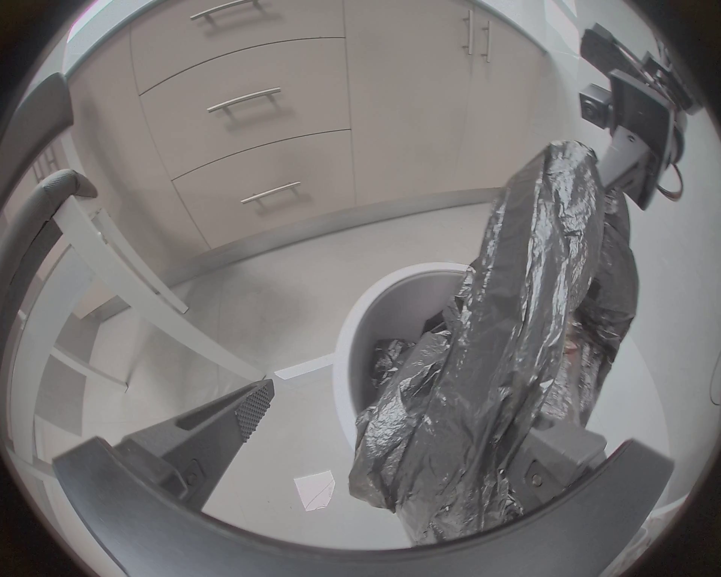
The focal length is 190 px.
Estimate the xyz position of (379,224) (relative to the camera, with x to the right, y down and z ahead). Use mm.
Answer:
(72, -239, 701)

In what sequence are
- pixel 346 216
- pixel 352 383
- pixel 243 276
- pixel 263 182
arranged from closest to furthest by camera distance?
pixel 352 383 → pixel 263 182 → pixel 243 276 → pixel 346 216

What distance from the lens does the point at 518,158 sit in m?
0.606

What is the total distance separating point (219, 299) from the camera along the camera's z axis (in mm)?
502

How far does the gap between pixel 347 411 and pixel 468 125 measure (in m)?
0.783

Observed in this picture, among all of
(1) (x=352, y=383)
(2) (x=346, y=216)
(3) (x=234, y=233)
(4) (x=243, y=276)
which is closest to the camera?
(1) (x=352, y=383)

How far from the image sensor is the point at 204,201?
1.246 feet

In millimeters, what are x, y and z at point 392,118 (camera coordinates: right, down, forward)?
(84, -439, 401)

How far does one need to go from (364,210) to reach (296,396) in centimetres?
58.9

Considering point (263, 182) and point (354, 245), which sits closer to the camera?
point (263, 182)

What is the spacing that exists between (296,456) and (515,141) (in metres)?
1.199

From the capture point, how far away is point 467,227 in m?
0.686

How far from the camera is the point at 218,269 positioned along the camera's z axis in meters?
0.585

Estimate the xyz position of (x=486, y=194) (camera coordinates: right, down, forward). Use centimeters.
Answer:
(61.9, -46.0, 79.2)

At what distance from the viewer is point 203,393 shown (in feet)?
1.094

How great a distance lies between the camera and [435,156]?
0.521m

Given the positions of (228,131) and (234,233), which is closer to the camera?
(228,131)

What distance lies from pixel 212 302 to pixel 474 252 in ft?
2.780

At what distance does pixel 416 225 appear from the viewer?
2.275 ft

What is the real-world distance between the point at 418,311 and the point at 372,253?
0.376 meters

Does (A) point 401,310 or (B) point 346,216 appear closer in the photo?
(A) point 401,310

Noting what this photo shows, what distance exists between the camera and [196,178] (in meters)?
0.332

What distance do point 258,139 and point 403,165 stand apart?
0.400 m
